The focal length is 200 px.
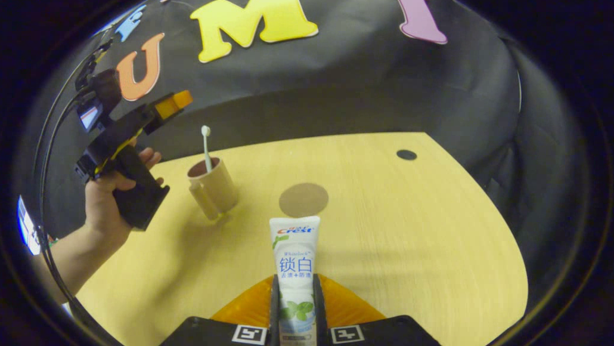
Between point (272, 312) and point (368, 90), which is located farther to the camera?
point (368, 90)

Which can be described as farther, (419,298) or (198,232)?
(198,232)

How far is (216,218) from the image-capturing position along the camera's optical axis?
1.161 feet

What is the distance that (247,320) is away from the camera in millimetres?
67

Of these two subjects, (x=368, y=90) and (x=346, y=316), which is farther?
(x=368, y=90)

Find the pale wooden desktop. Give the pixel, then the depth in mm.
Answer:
(405, 242), 258 mm

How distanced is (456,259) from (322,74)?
55.6 cm

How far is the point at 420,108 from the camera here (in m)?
0.52

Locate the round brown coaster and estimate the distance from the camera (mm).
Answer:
(303,200), 372 mm

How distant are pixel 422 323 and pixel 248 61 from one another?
2.347 feet

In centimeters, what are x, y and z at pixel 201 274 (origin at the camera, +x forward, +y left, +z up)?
(24.0, 17.0, -17.7)

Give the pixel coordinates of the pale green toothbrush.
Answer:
[205,147]

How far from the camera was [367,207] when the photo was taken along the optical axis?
0.34m

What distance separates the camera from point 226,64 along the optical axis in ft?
1.49

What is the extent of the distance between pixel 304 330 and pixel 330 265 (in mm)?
164

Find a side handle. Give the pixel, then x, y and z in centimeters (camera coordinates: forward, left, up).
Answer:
(205,201), at (32.7, 18.8, -5.4)

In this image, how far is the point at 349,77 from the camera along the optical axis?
48.2cm

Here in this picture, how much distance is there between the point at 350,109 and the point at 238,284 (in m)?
0.56

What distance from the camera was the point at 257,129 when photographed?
60.4 centimetres

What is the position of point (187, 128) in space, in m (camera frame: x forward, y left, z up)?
(0.589, 0.411, 0.199)

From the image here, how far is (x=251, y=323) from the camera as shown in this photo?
6.5 cm
